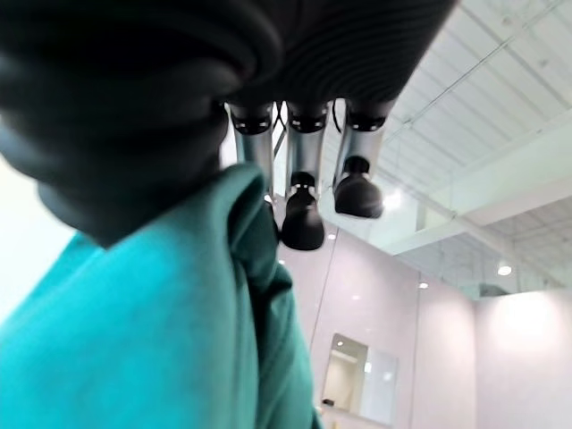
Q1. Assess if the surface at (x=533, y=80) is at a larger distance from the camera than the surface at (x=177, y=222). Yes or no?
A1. yes

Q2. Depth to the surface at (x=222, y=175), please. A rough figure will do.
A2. In this image, the depth of the surface at (x=222, y=175) is roughly 74 mm.

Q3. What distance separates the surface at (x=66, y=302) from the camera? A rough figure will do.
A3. From the lens, the surface at (x=66, y=302) is about 60 mm away.

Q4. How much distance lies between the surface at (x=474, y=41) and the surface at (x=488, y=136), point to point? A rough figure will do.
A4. The actual distance between the surface at (x=474, y=41) and the surface at (x=488, y=136) is close to 676 mm.

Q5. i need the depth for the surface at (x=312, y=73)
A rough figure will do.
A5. In camera coordinates, the surface at (x=312, y=73) has a depth of 70 mm.

